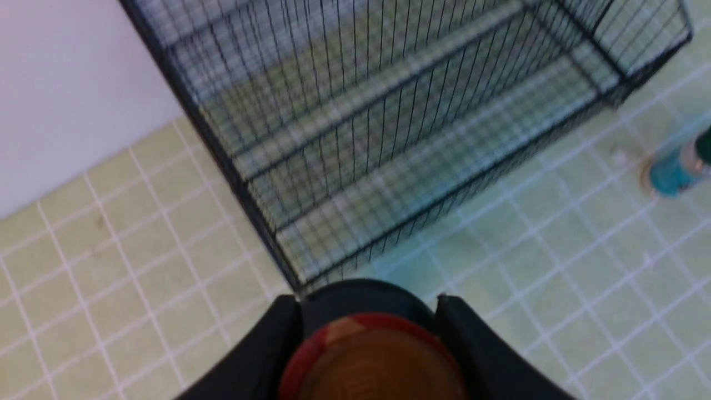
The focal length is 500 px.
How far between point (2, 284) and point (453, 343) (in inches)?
19.89

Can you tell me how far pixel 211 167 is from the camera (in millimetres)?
498

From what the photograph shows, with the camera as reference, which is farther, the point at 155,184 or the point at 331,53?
the point at 331,53

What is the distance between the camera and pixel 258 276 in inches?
18.30

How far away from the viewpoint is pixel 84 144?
46.5cm

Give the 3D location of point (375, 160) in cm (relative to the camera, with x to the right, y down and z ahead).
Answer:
(1.8, -4.5, 49.8)

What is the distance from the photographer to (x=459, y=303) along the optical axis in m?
0.109

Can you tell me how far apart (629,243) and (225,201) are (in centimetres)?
38.7

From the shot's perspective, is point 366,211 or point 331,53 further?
point 331,53

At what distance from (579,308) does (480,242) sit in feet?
0.341

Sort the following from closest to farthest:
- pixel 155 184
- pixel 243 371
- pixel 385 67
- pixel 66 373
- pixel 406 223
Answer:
pixel 243 371 → pixel 406 223 → pixel 66 373 → pixel 155 184 → pixel 385 67

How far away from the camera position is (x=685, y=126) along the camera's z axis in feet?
1.683

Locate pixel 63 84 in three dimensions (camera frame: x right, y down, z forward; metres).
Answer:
(-0.230, -0.096, 0.394)

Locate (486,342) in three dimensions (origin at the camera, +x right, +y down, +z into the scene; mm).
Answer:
(23, 25, 92)

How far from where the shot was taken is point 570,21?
547 millimetres

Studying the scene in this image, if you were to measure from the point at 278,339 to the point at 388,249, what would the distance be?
1.249 ft

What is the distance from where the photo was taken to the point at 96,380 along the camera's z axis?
43.7 cm

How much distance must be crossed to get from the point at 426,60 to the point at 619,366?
34.6cm

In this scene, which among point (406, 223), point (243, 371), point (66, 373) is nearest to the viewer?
point (243, 371)

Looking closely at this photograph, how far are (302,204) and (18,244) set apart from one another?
26.9cm

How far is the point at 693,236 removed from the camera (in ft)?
1.570

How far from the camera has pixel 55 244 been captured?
475mm

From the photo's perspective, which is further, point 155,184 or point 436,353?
point 155,184
